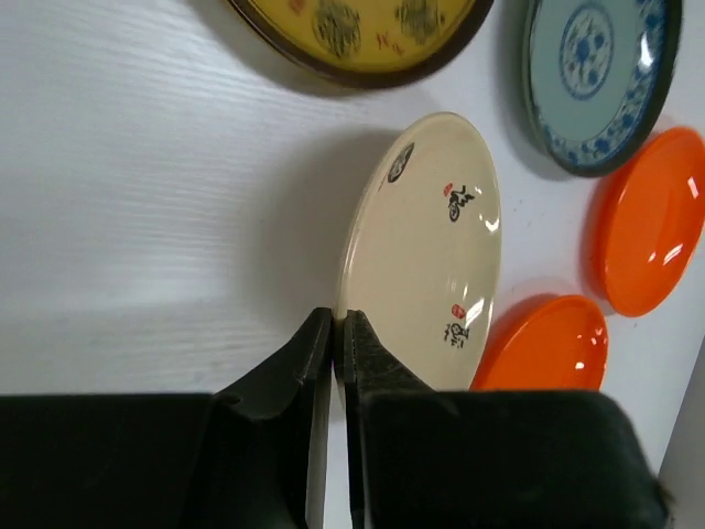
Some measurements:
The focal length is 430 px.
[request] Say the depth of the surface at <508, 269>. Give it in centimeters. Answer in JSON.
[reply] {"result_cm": 27.4}
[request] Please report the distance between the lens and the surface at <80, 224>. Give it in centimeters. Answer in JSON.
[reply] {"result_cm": 14.6}
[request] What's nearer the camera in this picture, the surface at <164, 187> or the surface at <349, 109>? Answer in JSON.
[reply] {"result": "surface at <164, 187>"}
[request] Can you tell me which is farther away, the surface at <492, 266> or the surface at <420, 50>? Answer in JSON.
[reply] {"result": "surface at <492, 266>"}
